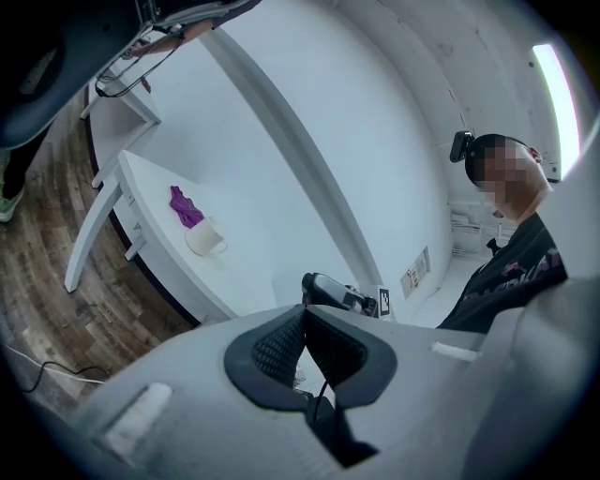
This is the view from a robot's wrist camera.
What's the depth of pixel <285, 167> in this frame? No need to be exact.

86cm

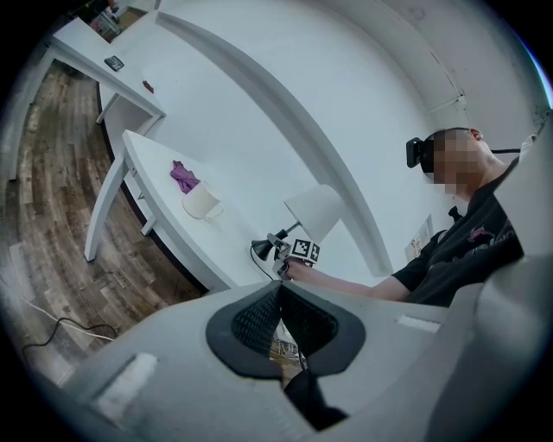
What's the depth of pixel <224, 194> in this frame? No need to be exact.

80cm

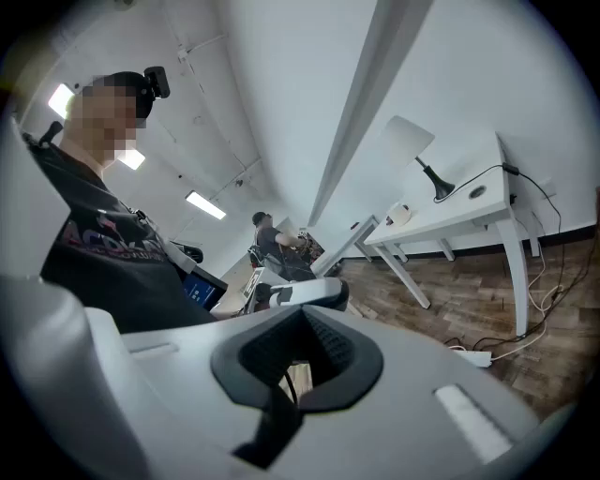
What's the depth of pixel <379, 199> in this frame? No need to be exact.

129cm

